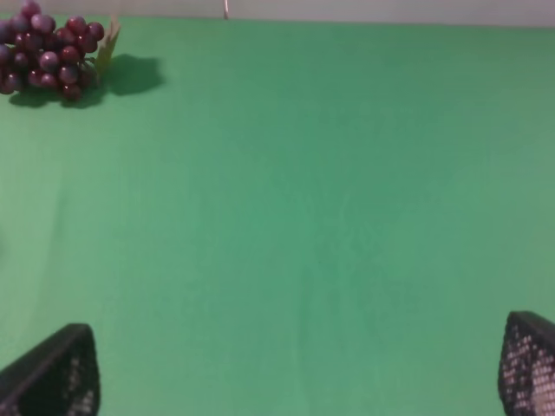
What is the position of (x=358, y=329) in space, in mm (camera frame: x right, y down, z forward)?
(60, 85, 378)

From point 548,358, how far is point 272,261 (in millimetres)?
323

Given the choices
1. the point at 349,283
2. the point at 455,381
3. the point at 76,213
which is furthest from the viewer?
the point at 76,213

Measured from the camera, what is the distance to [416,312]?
38.7 centimetres

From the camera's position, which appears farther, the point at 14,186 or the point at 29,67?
the point at 29,67

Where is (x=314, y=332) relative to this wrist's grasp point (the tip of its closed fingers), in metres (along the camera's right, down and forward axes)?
(0.023, 0.056, 0.256)

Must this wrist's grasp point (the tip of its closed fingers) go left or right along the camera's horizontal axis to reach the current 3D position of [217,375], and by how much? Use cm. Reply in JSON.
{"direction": "left", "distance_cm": 4.4}

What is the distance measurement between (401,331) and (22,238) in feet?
1.010

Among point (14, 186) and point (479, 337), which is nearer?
point (479, 337)

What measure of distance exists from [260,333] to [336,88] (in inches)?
11.82

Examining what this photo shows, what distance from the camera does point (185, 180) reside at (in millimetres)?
474

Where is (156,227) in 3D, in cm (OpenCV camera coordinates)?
(-10.0, 1.3, 43.8)

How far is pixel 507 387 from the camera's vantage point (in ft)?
0.380

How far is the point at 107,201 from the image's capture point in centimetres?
45.7

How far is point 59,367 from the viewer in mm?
102

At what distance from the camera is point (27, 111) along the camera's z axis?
535mm

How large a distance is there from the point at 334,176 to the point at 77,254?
0.753ft

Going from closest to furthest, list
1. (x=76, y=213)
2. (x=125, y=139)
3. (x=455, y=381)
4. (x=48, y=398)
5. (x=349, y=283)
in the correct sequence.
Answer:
1. (x=48, y=398)
2. (x=455, y=381)
3. (x=349, y=283)
4. (x=76, y=213)
5. (x=125, y=139)

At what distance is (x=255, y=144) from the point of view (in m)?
0.507

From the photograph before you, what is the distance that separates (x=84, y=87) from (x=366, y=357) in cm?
39.1

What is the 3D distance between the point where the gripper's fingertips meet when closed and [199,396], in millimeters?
249

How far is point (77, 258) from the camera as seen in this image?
41.7cm

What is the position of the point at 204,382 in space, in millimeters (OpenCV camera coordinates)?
(-48, 115, 352)

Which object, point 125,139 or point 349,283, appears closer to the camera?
point 349,283

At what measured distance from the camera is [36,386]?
3.71 inches

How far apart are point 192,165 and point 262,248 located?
117 millimetres

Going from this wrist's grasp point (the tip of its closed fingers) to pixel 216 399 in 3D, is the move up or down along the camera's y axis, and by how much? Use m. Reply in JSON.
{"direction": "down", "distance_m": 0.092}
